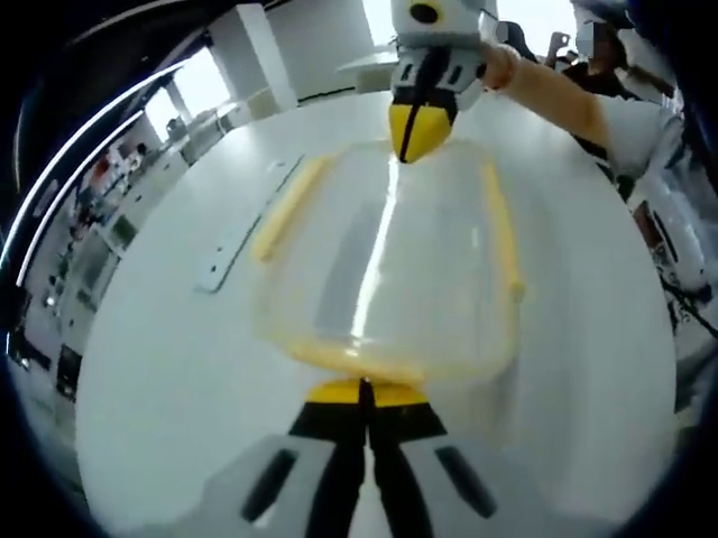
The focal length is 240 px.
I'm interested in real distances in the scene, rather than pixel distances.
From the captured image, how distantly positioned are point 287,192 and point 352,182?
0.103 m

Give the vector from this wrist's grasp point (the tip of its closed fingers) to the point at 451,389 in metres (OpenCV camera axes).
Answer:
(0.064, 0.033, 0.018)

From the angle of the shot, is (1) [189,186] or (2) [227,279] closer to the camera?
(2) [227,279]

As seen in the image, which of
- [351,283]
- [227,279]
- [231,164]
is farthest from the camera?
[231,164]

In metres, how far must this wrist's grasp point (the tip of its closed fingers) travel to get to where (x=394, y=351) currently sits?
0.052

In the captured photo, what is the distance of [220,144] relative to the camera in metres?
0.734

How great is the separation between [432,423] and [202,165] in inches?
35.71

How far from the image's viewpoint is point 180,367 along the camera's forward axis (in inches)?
7.71

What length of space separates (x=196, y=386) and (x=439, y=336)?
0.243m

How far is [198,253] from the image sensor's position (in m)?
0.304

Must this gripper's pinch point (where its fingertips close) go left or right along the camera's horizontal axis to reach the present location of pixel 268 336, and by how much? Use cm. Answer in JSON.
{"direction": "left", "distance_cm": 8.4}

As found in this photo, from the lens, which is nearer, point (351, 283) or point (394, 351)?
point (394, 351)

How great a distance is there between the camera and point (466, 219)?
0.228 m

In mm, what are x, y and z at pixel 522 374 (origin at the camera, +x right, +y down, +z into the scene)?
(118, 78, 133)

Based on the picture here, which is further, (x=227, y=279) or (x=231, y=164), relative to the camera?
(x=231, y=164)

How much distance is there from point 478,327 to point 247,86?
5.282 m

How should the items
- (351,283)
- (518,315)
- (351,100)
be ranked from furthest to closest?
(351,100), (351,283), (518,315)

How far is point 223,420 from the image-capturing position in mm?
156

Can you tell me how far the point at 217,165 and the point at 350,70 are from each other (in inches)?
75.51

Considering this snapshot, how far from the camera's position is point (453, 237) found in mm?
217

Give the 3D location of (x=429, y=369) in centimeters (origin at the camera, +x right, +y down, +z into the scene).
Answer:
(4.7, 7.1, 15.5)

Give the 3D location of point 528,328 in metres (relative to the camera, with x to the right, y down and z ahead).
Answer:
(0.132, 0.047, 0.151)

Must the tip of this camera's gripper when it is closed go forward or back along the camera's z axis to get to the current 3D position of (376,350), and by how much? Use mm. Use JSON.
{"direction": "forward", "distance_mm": 48}

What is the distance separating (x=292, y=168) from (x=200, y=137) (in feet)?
8.594

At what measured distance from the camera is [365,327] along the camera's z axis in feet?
0.607

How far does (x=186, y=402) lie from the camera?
0.169 m

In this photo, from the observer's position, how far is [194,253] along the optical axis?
30.6cm
